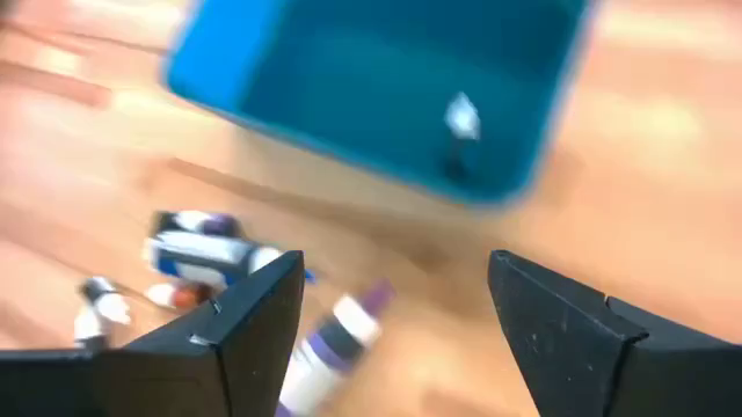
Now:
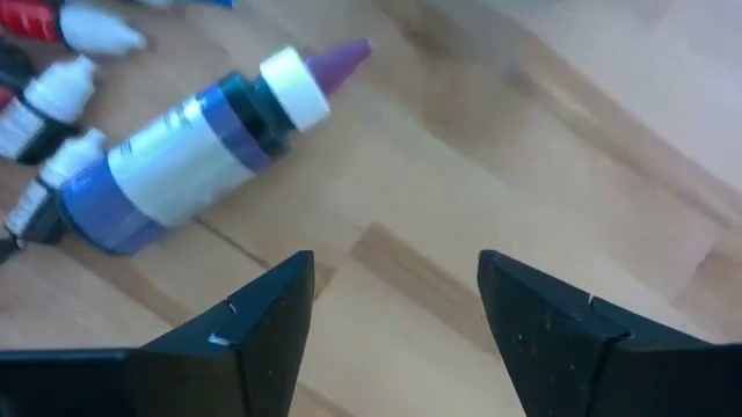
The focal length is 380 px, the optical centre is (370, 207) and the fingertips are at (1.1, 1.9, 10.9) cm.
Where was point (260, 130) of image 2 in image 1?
[344, 353]
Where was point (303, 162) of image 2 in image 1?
[373, 363]
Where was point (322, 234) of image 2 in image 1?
[397, 403]
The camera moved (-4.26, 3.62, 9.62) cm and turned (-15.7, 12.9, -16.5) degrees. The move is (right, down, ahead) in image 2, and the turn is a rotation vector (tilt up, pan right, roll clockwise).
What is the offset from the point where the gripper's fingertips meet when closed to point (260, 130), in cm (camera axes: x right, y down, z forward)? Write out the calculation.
In image 1: (344, 353)
Lens distortion: small
Without the rotation = (344, 353) rotated by (15.7, -12.9, 16.5) degrees = (234, 222)
Parallax in y = 222 - 130 = 92 px
Pixels from centre = 222 - 207 = 15 px
Depth = (focal length · move down - pixels from centre · move ahead) / parallax = (380 · 3.62 - 15 · 9.62) / 92 = (1375.6 - 144.3) / 92 = 1231.3 / 92 = 13.4 cm
Right of the camera = (x - centre x) · depth / focal length = (260 - 370) · 13.4 / 380 = -3.9 cm
Down from the camera = (y - centre y) · depth / focal length = (130 - 207) · 13.4 / 380 = -2.7 cm
Offset = (right, down, depth) - fingertips = (-3.9, -2.7, 13.4) - (1.1, 1.9, 10.9) = (-5.0, -4.6, 2.5) cm
Between the fingers? no
